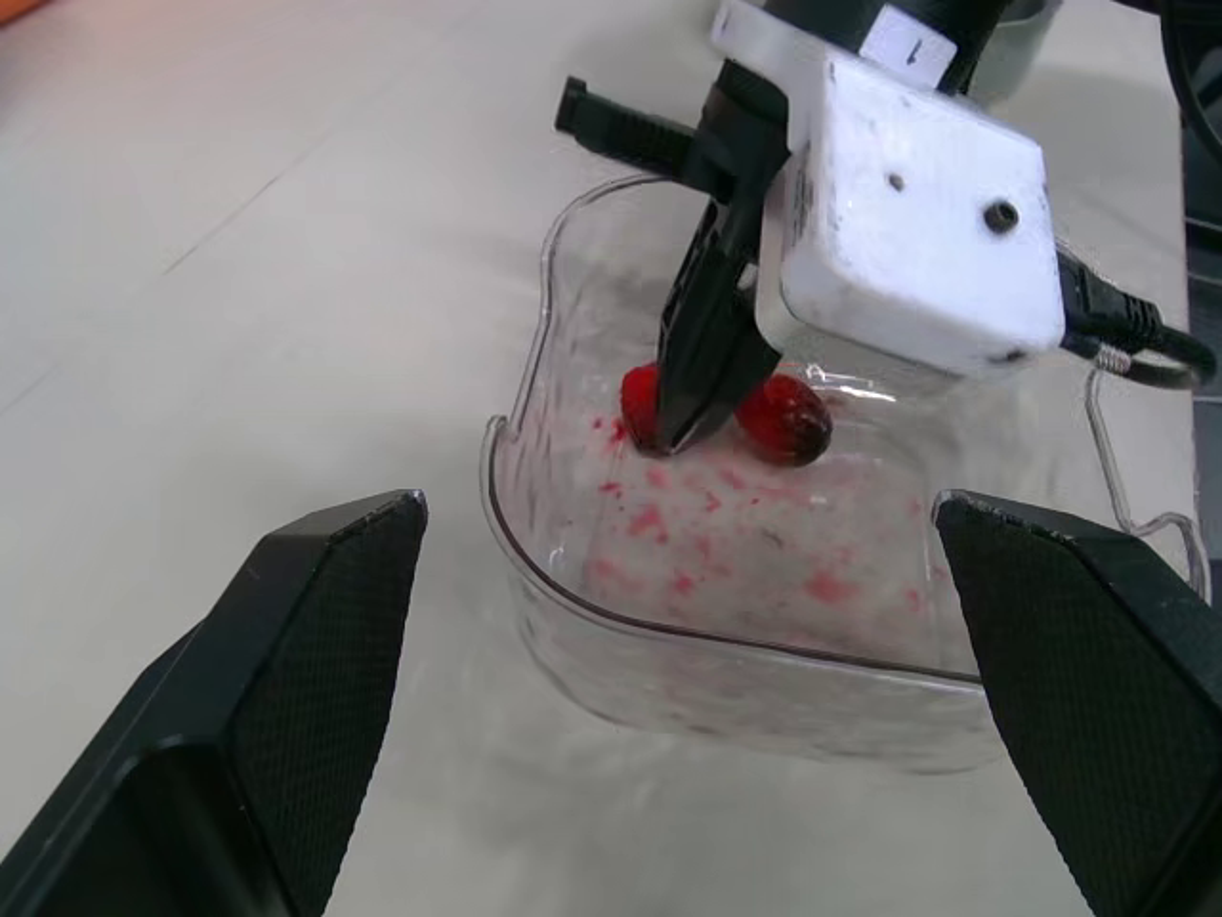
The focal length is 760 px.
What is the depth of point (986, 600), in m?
0.089
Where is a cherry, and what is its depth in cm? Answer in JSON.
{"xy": [783, 415], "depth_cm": 25.1}
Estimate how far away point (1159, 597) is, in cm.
6.6
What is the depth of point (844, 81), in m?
0.119
